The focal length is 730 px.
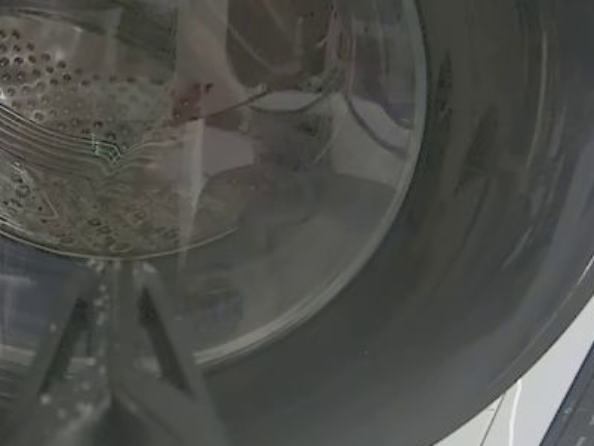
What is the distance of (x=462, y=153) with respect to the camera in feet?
1.122

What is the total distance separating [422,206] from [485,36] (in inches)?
3.23

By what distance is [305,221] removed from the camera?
1.279ft

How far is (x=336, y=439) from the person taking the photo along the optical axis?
414mm

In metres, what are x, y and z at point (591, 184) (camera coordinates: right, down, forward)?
(0.120, -0.016, 0.335)

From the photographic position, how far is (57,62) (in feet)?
1.146

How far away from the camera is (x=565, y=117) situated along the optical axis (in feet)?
1.059

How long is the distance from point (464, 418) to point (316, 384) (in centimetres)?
7.8

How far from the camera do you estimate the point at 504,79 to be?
321mm

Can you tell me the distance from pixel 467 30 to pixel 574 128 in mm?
58

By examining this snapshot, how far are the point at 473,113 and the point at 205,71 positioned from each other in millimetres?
123

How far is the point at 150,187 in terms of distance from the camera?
390 millimetres

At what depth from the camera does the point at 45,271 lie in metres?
0.402

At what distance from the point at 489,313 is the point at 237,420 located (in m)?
0.145

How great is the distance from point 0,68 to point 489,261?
252mm

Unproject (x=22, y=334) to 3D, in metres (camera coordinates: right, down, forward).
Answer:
(-0.154, 0.064, 0.397)

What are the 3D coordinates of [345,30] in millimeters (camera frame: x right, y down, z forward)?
(21, -86, 340)

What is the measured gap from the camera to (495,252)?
35.7 centimetres
